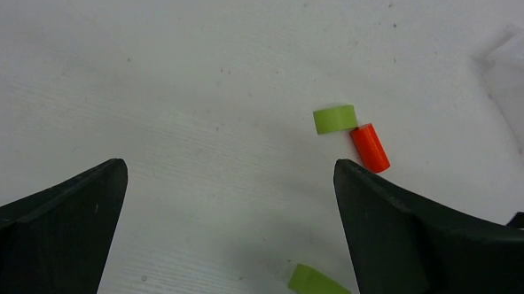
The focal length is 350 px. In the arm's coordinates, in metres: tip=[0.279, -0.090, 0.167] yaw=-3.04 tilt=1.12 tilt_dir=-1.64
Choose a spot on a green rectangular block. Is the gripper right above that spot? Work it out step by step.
Green rectangular block: at (308, 282)
Spot straight below the gripper: (170, 199)
Error right in the image ≈ 0.124 m
Error up in the image ≈ -0.073 m
Image right, in the arm's axes = (cos(yaw), sin(yaw)) = (cos(-3.04), sin(-3.04)) = (-0.995, -0.101)
Image up, in the arm's axes = (-sin(yaw), cos(yaw)) = (0.101, -0.995)
Move = error right * image right + error up * image up = 0.124 * (-0.995, -0.101) + (-0.073) * (0.101, -0.995) = (-0.131, 0.060) m
New position = tip + move = (0.279, -0.090) + (-0.131, 0.060) = (0.148, -0.030) m
Length of the move = sqrt((-0.131)^2 + 0.060^2) = 0.144 m
Lined up (within 0.02 m)? 0.144 >= 0.02, so no
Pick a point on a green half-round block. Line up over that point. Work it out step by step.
Green half-round block: at (338, 119)
Spot straight below the gripper: (170, 199)
Error right in the image ≈ 0.167 m
Error up in the image ≈ 0.084 m
Image right, in the arm's axes = (cos(yaw), sin(yaw)) = (cos(-3.04), sin(-3.04)) = (-0.995, -0.101)
Image up, in the arm's axes = (-sin(yaw), cos(yaw)) = (0.101, -0.995)
Move = error right * image right + error up * image up = 0.167 * (-0.995, -0.101) + 0.084 * (0.101, -0.995) = (-0.158, -0.100) m
New position = tip + move = (0.279, -0.090) + (-0.158, -0.100) = (0.121, -0.190) m
Length of the move = sqrt((-0.158)^2 + (-0.100)^2) = 0.187 m
Lined up before the move (within 0.02 m)? 0.187 >= 0.02, so no
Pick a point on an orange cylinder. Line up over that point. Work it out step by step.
Orange cylinder: at (375, 159)
Spot straight below the gripper: (170, 199)
Error right in the image ≈ 0.211 m
Error up in the image ≈ 0.044 m
Image right, in the arm's axes = (cos(yaw), sin(yaw)) = (cos(-3.04), sin(-3.04)) = (-0.995, -0.101)
Image up, in the arm's axes = (-sin(yaw), cos(yaw)) = (0.101, -0.995)
Move = error right * image right + error up * image up = 0.211 * (-0.995, -0.101) + 0.044 * (0.101, -0.995) = (-0.206, -0.065) m
New position = tip + move = (0.279, -0.090) + (-0.206, -0.065) = (0.073, -0.155) m
Length of the move = sqrt((-0.206)^2 + (-0.065)^2) = 0.216 m
Lined up before the move (within 0.02 m)? 0.216 >= 0.02, so no
